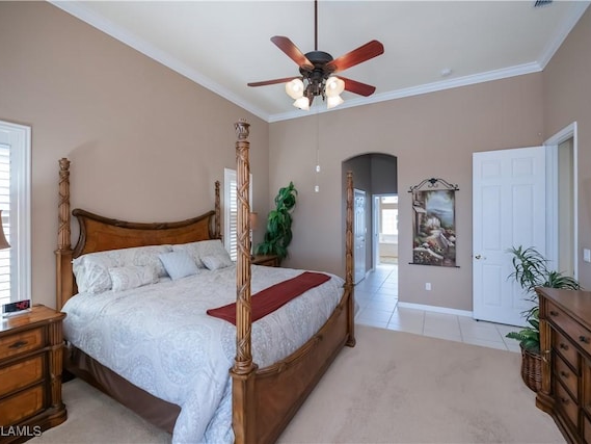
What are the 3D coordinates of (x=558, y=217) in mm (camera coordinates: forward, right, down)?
(3511, 3417, -54)

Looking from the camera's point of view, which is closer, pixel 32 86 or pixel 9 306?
pixel 9 306

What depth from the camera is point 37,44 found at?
255 centimetres

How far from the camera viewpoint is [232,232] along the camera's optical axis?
15.4 feet

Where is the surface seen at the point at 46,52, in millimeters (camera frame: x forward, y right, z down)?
(2601, -2279, -1552)

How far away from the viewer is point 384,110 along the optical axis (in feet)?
15.4

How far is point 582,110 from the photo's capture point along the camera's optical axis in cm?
265

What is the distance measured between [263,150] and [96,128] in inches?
122

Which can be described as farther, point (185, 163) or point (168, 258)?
point (185, 163)

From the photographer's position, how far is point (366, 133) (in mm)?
4871

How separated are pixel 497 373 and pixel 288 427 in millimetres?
2112

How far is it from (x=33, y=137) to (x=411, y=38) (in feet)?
13.1

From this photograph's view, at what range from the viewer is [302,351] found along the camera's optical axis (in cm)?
210

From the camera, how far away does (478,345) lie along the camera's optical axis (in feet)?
10.6

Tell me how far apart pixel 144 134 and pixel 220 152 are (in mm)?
1258

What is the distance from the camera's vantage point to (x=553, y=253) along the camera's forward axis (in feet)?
11.6

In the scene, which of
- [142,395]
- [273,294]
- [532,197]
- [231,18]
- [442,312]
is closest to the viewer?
[142,395]

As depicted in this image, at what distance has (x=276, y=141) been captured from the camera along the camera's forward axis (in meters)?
5.74

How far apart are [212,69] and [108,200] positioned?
2270mm

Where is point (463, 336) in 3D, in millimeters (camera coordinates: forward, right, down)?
(3488, 2156, 1460)

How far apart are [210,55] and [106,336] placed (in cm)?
337

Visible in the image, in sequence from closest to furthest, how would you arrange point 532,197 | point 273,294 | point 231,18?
point 273,294 → point 231,18 → point 532,197
